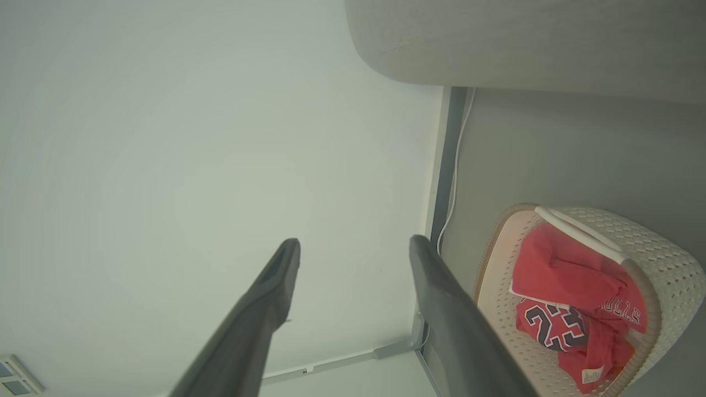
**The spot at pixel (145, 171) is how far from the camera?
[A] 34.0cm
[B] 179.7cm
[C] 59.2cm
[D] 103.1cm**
[C]

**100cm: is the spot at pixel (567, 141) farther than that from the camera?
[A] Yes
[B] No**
[B]

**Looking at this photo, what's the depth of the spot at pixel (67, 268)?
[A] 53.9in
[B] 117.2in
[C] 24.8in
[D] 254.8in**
[C]

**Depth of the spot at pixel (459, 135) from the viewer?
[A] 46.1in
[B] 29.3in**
[B]

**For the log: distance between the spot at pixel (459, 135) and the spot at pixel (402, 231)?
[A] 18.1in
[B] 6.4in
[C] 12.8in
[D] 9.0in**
[C]

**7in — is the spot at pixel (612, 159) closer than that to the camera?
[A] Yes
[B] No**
[B]

